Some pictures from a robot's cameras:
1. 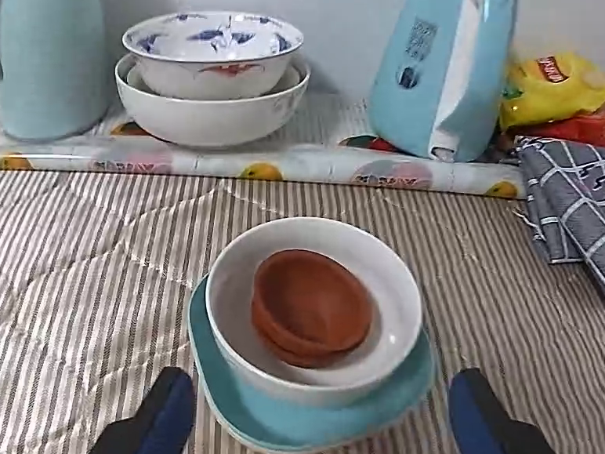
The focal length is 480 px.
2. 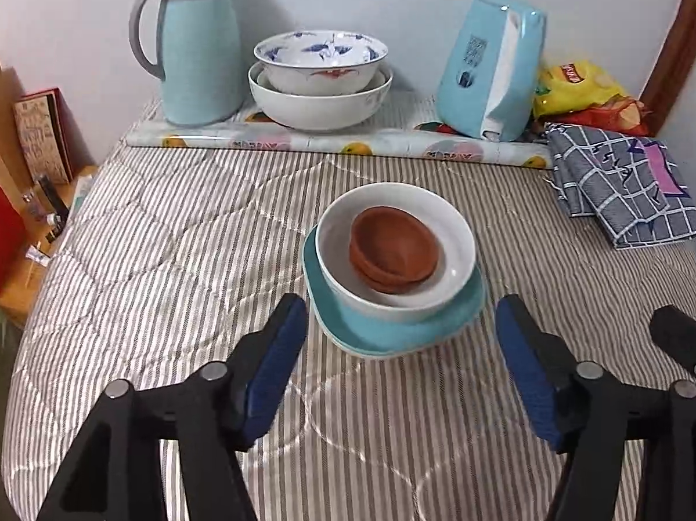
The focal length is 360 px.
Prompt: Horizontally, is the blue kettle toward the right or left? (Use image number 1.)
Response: Right.

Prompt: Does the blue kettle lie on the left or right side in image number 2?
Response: Right.

